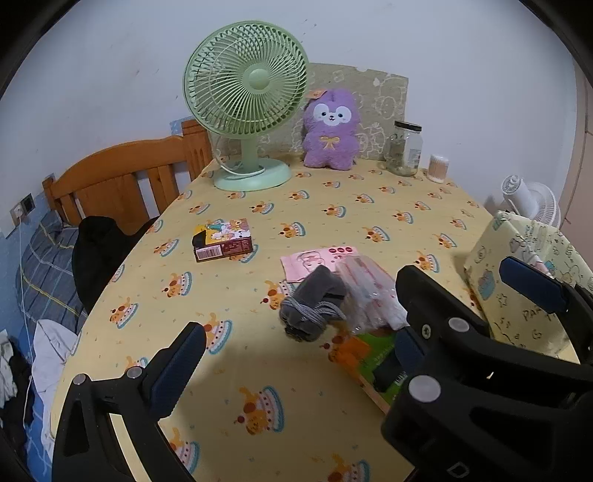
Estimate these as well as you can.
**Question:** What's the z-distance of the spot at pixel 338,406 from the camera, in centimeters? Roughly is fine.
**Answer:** About 14 centimeters from the camera.

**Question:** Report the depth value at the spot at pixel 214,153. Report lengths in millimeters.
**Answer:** I'd say 605 millimeters.

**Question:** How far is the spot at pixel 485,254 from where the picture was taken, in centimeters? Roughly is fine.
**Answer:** I'd say 20 centimeters.

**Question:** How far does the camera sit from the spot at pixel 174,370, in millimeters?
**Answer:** Its depth is about 76 millimeters.

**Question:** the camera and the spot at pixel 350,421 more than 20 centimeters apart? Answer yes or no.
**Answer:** no

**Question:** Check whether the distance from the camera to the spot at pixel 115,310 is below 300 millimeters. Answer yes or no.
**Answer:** yes

